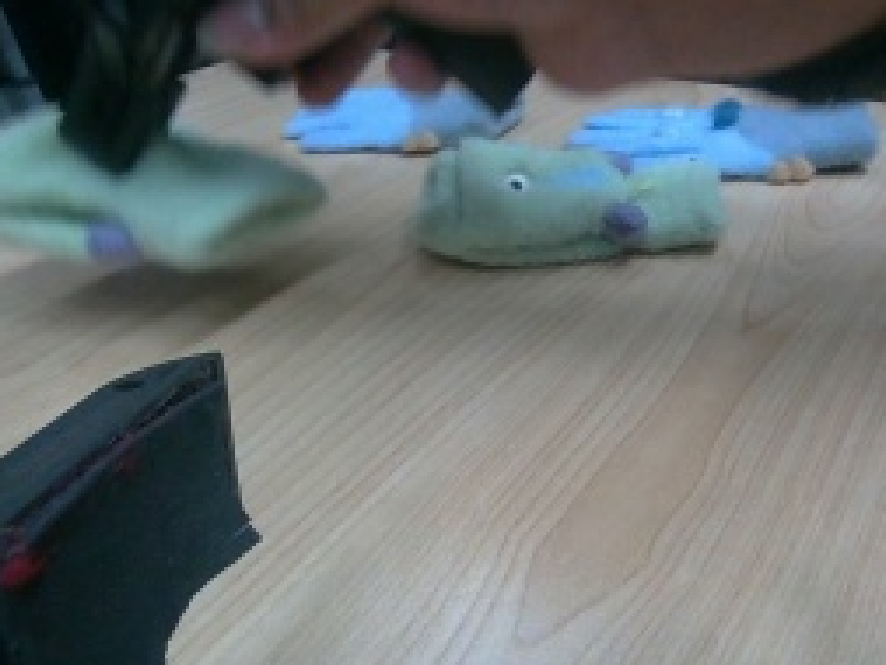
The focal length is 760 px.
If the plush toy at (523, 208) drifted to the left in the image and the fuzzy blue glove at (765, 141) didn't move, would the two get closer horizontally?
no
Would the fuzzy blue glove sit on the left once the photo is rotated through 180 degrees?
yes
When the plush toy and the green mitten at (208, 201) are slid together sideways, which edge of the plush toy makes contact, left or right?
left
